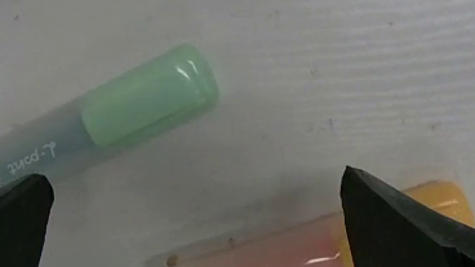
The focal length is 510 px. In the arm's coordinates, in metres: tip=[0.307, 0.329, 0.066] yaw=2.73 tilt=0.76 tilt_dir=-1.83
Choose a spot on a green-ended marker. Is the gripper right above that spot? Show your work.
Green-ended marker: pixel (88, 124)
Going straight down, the gripper lands at: (212, 158)
Offset right in the picture ~ -0.042 m
Offset up in the picture ~ 0.013 m
Picture right, in the arm's axes = (cos(yaw), sin(yaw)) = (cos(2.73), sin(2.73)) = (-0.916, 0.400)
Picture up, in the arm's axes = (-sin(yaw), cos(yaw)) = (-0.400, -0.916)
Move = offset right * picture right + offset up * picture up = -0.042 * (-0.916, 0.400) + 0.013 * (-0.400, -0.916) = (0.033, -0.029) m
Target = tip + move = (0.307, 0.329) + (0.033, -0.029) = (0.340, 0.300) m
Distance to move = sqrt(0.033**2 + (-0.029)**2) = 0.044 m
Lined up (within 0.02 m)? 0.044 >= 0.02, so no
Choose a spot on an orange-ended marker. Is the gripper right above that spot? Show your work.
Orange-ended marker: pixel (314, 256)
Going straight down, the gripper lands at: (212, 158)
Offset right in the picture ~ 0.037 m
Offset up in the picture ~ -0.034 m
Picture right, in the arm's axes = (cos(yaw), sin(yaw)) = (cos(2.73), sin(2.73)) = (-0.916, 0.400)
Picture up, in the arm's axes = (-sin(yaw), cos(yaw)) = (-0.400, -0.916)
Move = offset right * picture right + offset up * picture up = 0.037 * (-0.916, 0.400) + (-0.034) * (-0.400, -0.916) = (-0.020, 0.046) m
Target = tip + move = (0.307, 0.329) + (-0.020, 0.046) = (0.287, 0.375) m
Distance to move = sqrt((-0.020)**2 + 0.046**2) = 0.050 m
Lined up (within 0.02 m)? 0.050 >= 0.02, so no
